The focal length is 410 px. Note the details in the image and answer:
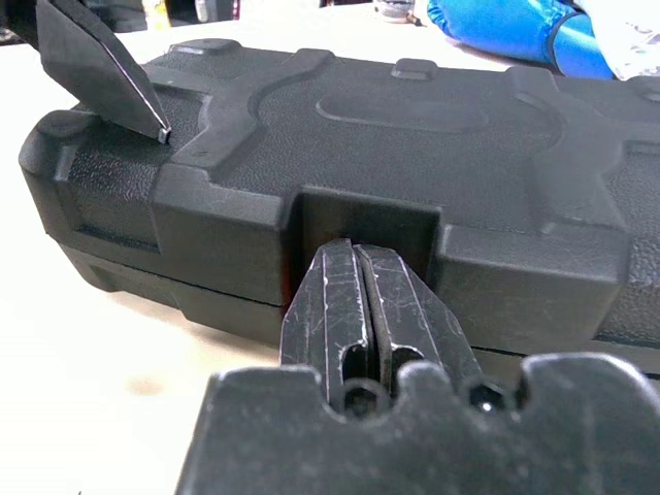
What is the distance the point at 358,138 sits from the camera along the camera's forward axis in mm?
120

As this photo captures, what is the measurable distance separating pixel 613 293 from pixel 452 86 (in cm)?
10.3

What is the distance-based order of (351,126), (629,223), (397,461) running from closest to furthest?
(397,461), (629,223), (351,126)

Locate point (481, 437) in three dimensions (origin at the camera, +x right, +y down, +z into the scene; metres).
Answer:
(0.017, 0.021, 0.044)

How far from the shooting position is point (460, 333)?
6.7cm

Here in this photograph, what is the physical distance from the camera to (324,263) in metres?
0.09

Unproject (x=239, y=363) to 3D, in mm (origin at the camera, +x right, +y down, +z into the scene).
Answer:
(-28, 38, 131)

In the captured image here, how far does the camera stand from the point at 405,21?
0.57m

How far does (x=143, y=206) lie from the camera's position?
0.11m

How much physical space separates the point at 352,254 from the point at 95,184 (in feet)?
0.25

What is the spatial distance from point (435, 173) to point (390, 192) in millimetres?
16

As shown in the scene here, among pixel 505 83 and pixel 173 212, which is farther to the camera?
pixel 505 83

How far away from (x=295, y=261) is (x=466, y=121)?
0.250ft

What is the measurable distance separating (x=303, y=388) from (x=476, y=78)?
0.514ft

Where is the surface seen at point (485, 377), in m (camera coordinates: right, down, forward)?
(0.021, 0.018, 0.055)

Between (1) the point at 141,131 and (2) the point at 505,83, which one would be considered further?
(2) the point at 505,83

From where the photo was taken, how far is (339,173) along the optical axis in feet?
0.35

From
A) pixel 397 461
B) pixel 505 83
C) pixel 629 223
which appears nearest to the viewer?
pixel 397 461

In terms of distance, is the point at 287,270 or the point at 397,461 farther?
the point at 287,270

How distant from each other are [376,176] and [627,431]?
76 millimetres

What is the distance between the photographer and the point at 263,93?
144 mm

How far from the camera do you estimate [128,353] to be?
0.14m

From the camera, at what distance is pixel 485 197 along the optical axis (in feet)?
0.33
